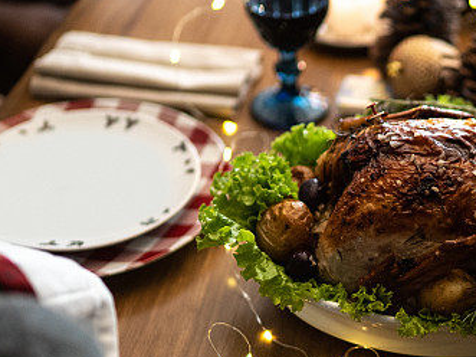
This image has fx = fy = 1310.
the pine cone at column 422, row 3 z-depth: 135.7 cm
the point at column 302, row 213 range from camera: 106.1 cm
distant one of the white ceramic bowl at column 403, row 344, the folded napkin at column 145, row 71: the folded napkin
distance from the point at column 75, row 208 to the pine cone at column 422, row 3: 42.1 cm
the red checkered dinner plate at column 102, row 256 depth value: 113.5 cm
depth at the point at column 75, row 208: 118.3 cm
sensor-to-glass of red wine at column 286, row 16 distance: 125.5 cm
